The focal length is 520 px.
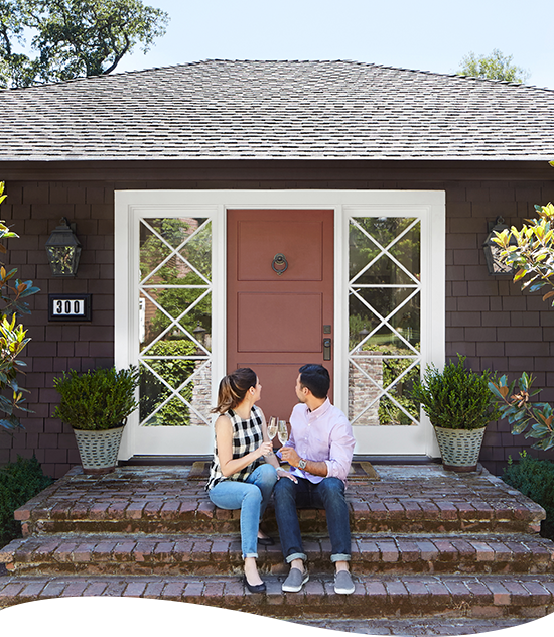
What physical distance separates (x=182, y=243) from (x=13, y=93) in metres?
3.17

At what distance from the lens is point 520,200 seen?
4340 mm

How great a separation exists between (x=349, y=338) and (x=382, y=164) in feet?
4.69

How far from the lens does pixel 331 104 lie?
17.3 feet

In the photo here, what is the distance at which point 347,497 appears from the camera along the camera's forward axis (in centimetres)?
343

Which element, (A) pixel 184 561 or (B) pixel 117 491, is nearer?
(A) pixel 184 561

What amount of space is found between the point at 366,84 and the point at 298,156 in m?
2.75

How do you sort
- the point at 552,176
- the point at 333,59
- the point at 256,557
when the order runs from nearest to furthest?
the point at 256,557, the point at 552,176, the point at 333,59

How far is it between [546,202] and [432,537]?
9.56 feet

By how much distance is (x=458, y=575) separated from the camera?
2941 millimetres

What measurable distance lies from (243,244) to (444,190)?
173 centimetres

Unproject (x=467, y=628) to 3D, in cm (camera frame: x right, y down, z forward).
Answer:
(96, 156, 262)

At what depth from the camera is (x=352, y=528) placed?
3.19 metres

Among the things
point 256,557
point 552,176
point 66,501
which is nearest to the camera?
point 256,557

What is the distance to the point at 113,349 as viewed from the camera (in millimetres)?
4305

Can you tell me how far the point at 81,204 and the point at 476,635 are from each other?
13.2ft

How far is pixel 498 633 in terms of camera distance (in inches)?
102

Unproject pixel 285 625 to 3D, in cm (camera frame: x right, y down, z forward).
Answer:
(4, 154, 261)

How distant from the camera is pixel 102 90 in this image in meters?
5.78

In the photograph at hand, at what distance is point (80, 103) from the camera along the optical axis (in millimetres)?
5340

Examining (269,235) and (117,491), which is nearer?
(117,491)

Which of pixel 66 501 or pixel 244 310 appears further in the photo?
pixel 244 310

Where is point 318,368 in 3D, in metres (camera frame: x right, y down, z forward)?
(0.25, 0.30, 3.08)
